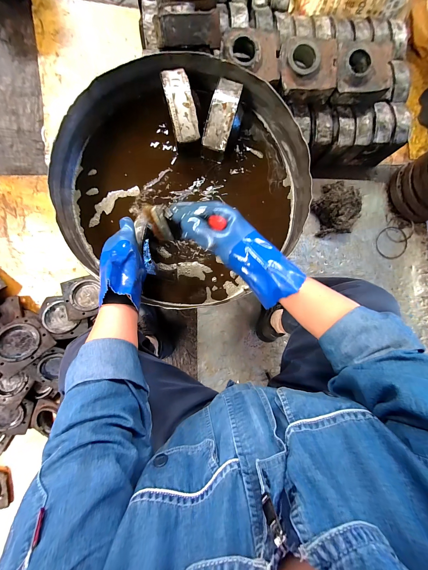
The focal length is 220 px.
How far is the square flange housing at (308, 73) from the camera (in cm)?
70.0
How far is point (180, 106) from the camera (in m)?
0.475
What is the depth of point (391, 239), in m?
0.817
